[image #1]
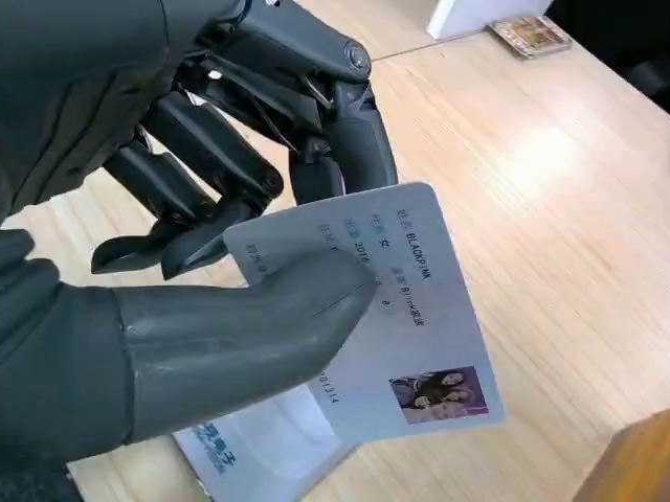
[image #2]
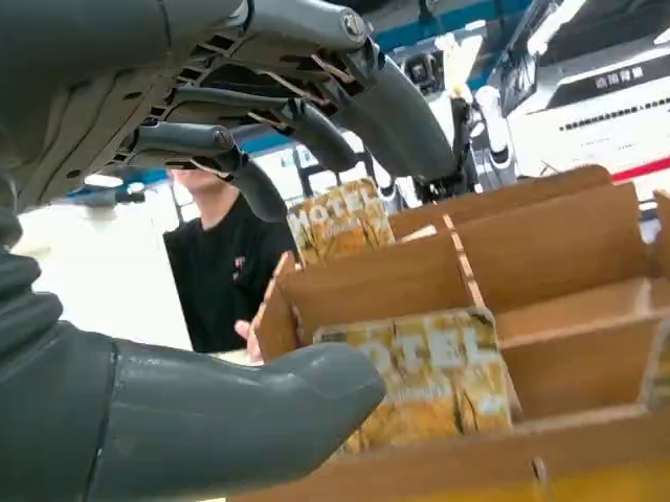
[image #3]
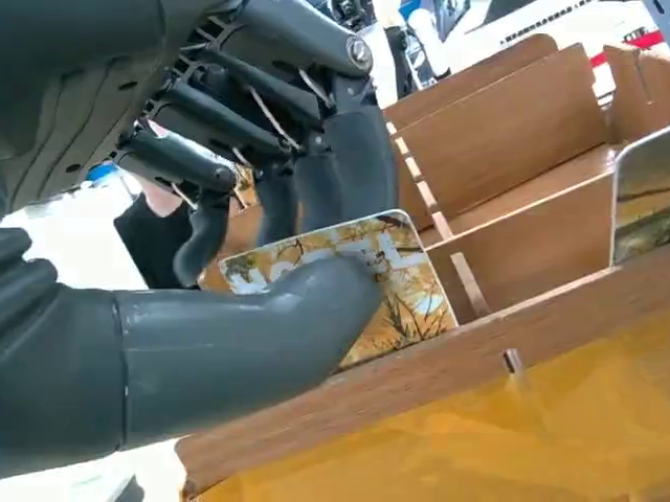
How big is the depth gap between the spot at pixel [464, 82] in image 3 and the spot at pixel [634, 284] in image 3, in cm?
14.3 cm behind.
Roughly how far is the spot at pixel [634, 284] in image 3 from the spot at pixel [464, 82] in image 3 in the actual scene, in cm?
The distance is about 17.6 cm.
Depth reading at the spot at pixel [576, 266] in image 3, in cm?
The camera is 14.3 cm from the spot at pixel [576, 266] in image 3.
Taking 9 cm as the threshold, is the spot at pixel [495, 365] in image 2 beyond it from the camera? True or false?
True
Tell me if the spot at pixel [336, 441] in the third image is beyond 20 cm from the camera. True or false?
False
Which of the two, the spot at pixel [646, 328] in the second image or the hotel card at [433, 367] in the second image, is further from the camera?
That would be the spot at pixel [646, 328] in the second image.
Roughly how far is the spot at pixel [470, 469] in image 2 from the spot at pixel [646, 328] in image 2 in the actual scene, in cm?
Just about 8.0 cm.
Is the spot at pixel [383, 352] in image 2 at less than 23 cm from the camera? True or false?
True
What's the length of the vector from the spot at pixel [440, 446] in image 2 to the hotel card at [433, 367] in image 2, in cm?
2.2 cm
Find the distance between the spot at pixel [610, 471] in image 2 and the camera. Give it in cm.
It's about 12.1 cm away.
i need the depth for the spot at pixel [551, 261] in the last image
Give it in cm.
Close to 14.3 cm.
